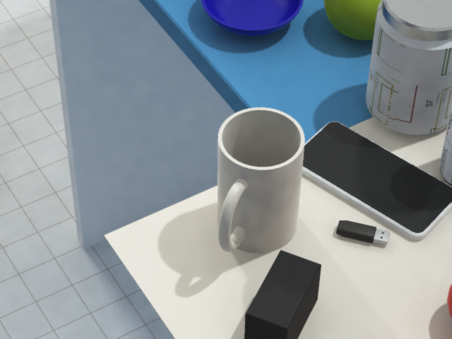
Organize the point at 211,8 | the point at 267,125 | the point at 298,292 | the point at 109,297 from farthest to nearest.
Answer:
the point at 109,297, the point at 211,8, the point at 267,125, the point at 298,292

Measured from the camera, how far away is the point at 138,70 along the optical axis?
1.702 m

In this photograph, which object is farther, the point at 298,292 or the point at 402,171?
the point at 402,171

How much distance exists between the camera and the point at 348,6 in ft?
3.897

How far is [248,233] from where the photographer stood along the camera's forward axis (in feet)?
3.388

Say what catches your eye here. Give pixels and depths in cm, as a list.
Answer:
- mug (258,188): 99.0 cm
- plug (362,232): 105.5 cm

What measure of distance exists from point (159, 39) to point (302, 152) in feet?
2.381

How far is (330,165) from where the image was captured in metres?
1.108

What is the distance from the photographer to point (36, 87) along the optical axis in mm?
2136

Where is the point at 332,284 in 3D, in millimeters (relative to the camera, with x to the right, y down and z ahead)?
(89, 95, 1030)

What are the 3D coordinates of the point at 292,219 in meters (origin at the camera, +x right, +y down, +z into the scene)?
(0.056, 0.042, 1.041)

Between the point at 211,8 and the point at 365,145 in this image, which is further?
the point at 211,8

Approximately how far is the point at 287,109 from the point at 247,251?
0.176 meters

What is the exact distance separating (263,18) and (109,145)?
1.879 ft

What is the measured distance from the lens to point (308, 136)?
1145mm

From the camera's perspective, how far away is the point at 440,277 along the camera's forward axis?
1036mm

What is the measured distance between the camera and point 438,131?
114.2 centimetres

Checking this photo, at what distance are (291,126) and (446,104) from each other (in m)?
0.181
